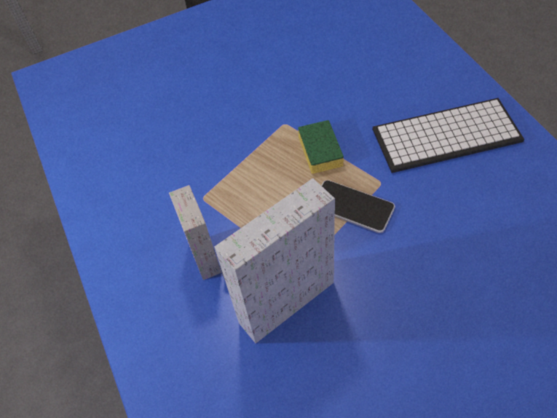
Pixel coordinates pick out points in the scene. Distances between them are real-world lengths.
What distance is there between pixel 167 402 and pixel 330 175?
56.5 cm

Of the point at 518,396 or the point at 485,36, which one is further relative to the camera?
the point at 485,36

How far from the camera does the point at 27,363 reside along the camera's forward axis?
5.981 ft

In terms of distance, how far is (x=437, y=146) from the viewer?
1.281 metres

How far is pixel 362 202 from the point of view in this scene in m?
1.225

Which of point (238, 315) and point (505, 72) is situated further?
point (505, 72)

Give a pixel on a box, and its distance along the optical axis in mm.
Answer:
(196,231), 1025 mm

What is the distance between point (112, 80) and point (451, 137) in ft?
2.743

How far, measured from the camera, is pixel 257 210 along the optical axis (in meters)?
1.242

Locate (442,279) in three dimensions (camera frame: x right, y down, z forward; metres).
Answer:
(0.311, 0.133, 1.125)

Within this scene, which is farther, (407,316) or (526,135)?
(526,135)

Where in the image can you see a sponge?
[320, 146]

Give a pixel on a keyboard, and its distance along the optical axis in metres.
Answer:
[446,135], 1.297 metres

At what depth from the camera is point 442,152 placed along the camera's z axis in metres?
1.271

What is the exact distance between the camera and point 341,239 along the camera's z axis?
46.78 inches

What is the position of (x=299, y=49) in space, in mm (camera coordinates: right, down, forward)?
(54, -405, 1508)

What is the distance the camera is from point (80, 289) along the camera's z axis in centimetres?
195.3

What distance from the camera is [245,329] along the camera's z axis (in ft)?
3.545

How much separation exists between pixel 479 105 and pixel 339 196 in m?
0.402

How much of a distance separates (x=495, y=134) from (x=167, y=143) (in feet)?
2.404
